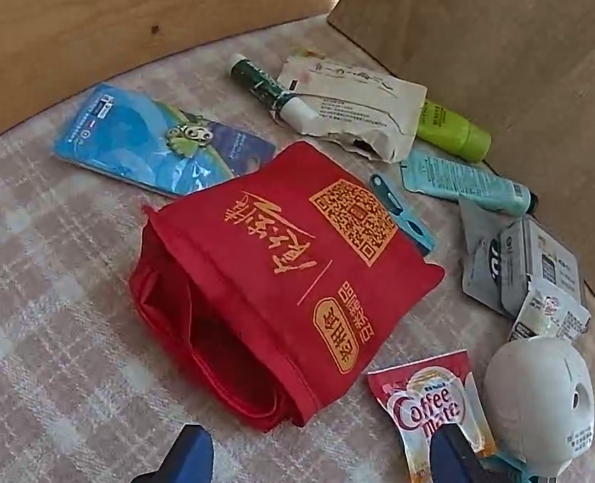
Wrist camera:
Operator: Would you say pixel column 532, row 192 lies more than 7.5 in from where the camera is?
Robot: Yes
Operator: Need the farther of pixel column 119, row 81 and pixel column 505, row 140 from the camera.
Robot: Pixel column 505, row 140, I'd say.
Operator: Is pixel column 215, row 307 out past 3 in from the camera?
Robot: Yes
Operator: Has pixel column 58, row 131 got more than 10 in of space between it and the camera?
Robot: No
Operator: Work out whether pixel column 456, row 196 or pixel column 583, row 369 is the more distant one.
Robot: I'd go with pixel column 456, row 196.
